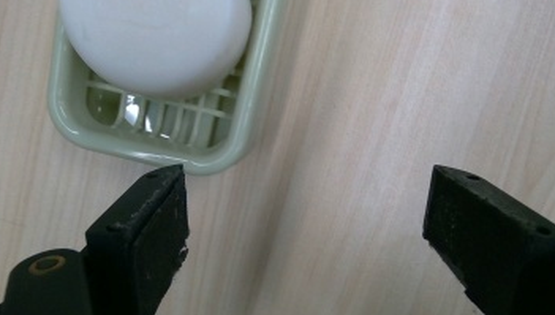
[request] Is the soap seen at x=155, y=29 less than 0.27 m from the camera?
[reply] yes
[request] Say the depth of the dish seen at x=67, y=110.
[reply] approximately 0.142 m
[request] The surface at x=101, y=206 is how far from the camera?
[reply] approximately 0.178 m
